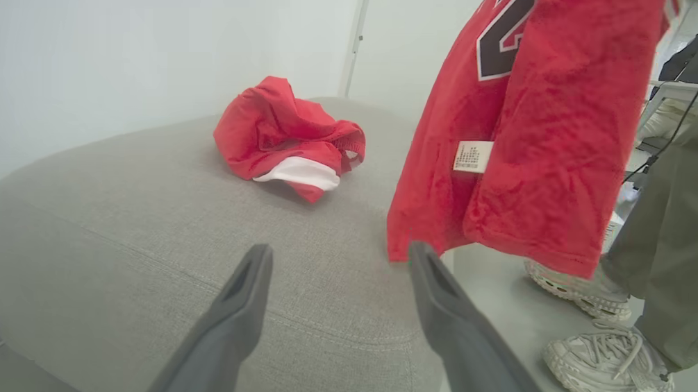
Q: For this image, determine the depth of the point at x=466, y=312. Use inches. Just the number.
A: 3
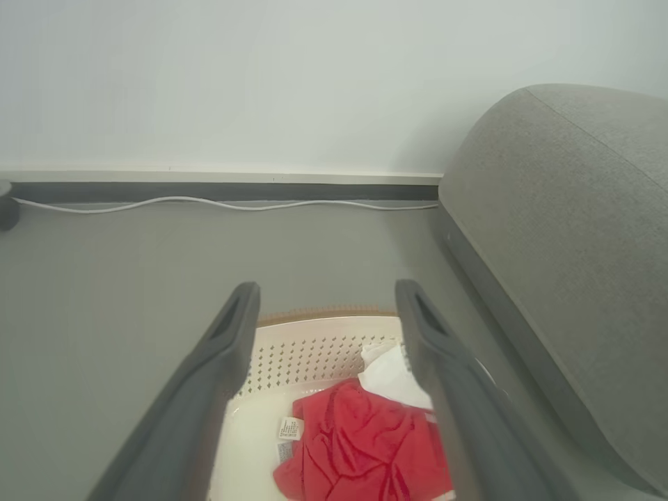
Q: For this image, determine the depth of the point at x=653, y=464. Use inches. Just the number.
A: 13
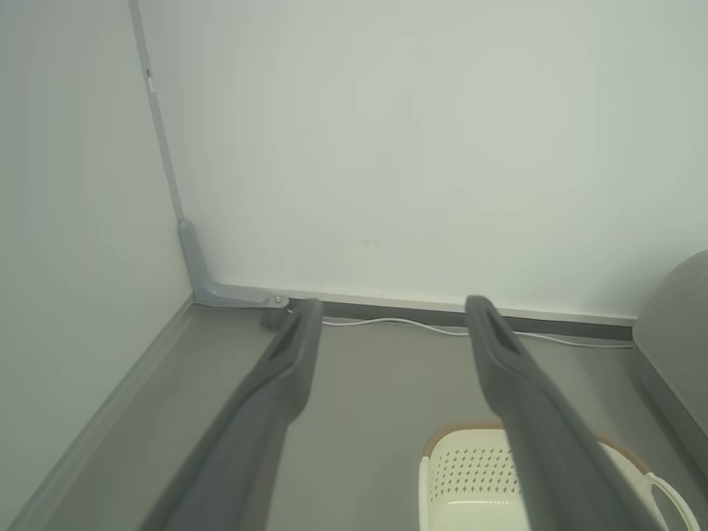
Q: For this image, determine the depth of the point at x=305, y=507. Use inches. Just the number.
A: 20
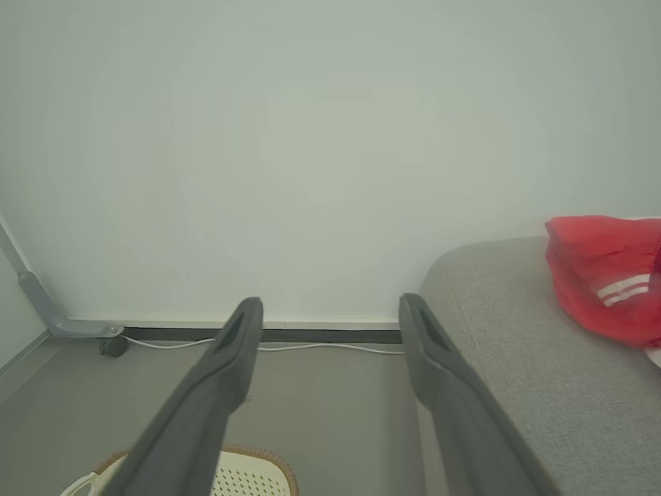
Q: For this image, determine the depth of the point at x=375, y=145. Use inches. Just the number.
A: 25
